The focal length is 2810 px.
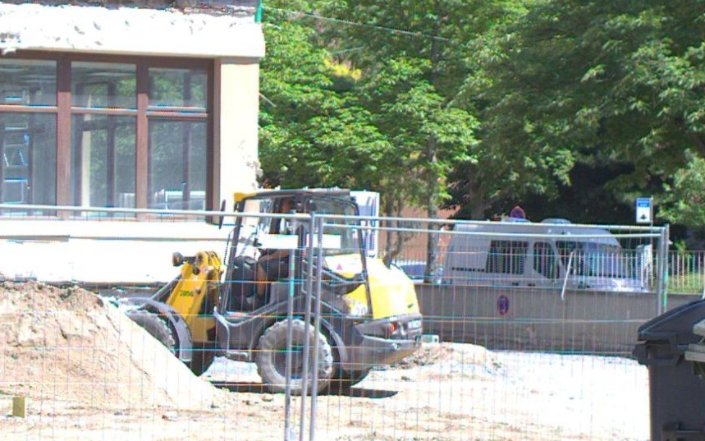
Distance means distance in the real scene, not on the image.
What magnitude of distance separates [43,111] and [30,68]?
2563 mm

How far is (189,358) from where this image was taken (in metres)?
31.6

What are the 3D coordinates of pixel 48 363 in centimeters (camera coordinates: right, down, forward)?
(-337, 157, 3103)

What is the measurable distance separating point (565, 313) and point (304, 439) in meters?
27.2

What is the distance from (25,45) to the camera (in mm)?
41685

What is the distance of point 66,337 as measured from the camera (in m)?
31.3

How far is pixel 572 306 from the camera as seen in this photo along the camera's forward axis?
172ft

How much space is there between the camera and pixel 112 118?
48529 millimetres

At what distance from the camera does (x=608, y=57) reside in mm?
53520

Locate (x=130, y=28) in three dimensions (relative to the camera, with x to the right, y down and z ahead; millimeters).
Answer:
(-3350, -2885, 42412)

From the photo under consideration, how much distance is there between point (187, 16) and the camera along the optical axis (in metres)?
42.9

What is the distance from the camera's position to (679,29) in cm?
5240

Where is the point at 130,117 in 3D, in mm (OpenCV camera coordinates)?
(-3376, -1562, 42858)

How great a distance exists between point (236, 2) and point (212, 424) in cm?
1753

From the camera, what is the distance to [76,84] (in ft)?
160
